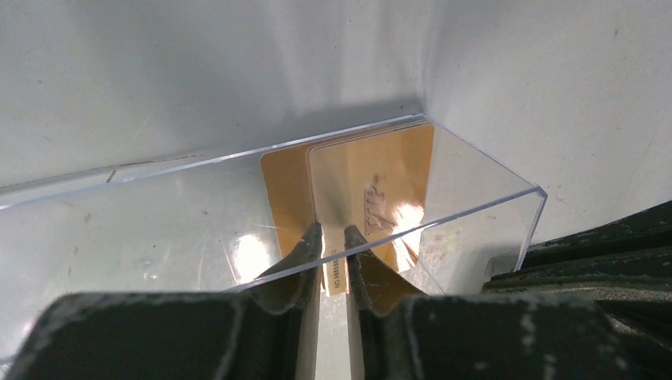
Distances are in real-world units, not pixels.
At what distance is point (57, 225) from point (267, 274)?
0.084m

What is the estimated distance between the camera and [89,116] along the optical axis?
4.05 inches

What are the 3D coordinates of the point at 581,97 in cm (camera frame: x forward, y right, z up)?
(17.3, 12.4, 4.8)

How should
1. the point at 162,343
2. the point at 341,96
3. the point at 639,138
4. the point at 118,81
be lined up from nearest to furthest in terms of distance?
the point at 162,343
the point at 118,81
the point at 341,96
the point at 639,138

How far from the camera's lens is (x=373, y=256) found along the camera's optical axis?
0.105m

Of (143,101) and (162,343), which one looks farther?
(143,101)

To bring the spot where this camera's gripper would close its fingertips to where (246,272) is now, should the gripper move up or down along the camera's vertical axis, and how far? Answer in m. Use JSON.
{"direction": "down", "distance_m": 0.020}

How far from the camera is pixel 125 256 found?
134mm

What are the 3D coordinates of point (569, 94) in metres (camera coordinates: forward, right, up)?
(0.169, 0.116, 0.048)

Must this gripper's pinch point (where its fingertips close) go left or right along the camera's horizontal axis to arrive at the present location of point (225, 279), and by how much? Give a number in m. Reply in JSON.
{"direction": "left", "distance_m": 0.051}

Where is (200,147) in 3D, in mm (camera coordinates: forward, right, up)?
(120, -49, 15)

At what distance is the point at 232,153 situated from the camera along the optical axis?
0.125m

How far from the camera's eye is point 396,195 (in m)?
0.161

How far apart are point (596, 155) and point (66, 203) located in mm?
267

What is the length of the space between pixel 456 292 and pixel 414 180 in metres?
0.118

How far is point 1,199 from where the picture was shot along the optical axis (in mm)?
107

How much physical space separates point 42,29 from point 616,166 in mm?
294

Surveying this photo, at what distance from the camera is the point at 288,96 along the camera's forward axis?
0.121 meters

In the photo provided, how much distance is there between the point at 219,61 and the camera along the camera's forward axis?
0.350ft

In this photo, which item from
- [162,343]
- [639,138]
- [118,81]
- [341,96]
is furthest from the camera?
[639,138]

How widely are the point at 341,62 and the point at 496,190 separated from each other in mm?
121

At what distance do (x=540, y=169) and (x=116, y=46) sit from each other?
207 mm

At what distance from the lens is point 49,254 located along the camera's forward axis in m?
0.122

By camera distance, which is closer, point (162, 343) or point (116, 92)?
point (162, 343)

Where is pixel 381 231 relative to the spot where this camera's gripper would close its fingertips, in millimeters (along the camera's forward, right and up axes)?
(19, 23, -1)

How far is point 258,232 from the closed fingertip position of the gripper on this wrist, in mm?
33

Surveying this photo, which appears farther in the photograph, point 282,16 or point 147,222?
point 147,222
